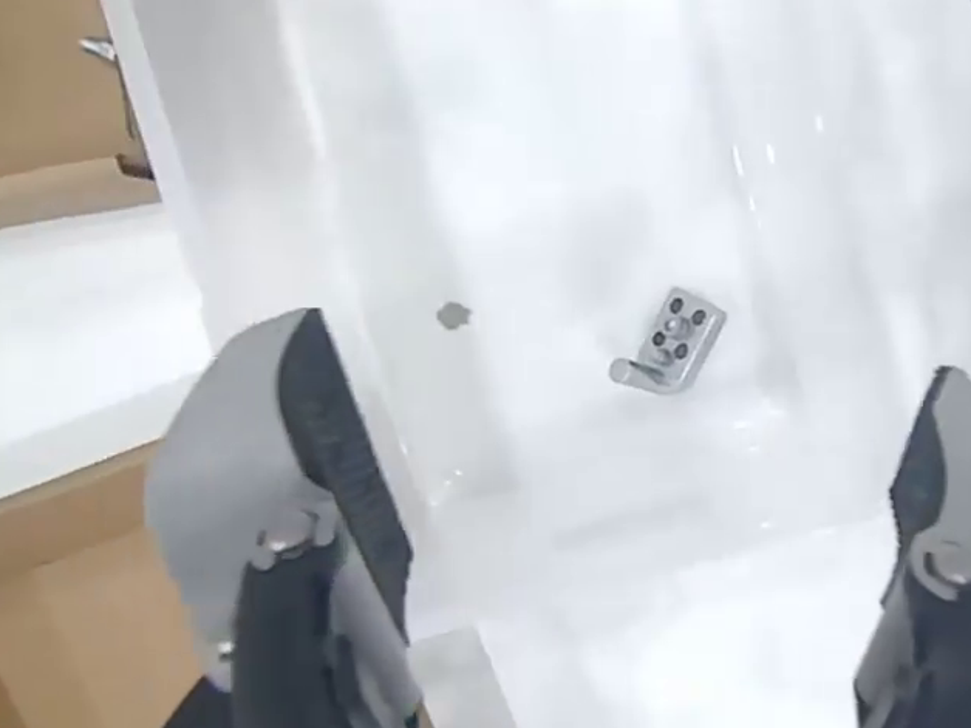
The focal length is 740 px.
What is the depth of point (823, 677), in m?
0.329
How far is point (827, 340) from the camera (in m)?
0.304
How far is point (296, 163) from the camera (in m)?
0.297
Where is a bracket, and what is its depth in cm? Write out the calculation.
Pixel: (668, 340)
Endpoints: (638, 390), (710, 302)
Apparent size = sqrt((710 - 638)^2 + (390 - 302)^2) = 114 px
Physical size: about 4.6 cm
Distance = focal length * physical size / apparent size = 740 * 4.6 / 114 = 29.9 cm
